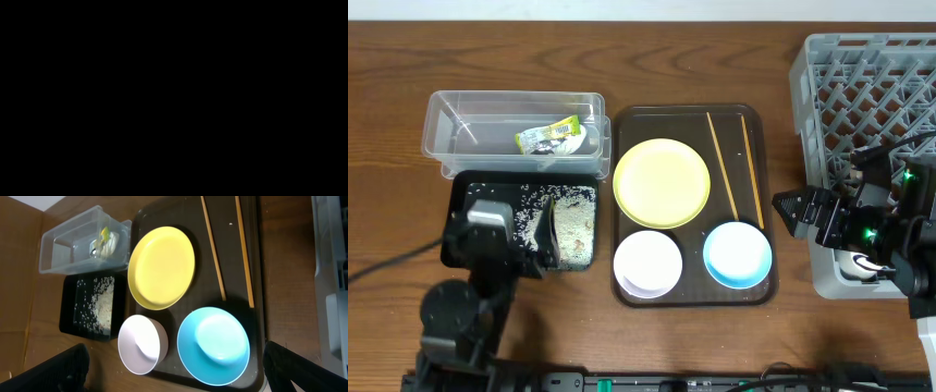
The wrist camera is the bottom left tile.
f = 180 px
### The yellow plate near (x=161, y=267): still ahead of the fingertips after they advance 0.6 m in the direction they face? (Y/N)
N.

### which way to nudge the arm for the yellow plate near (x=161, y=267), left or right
Left, no doubt.

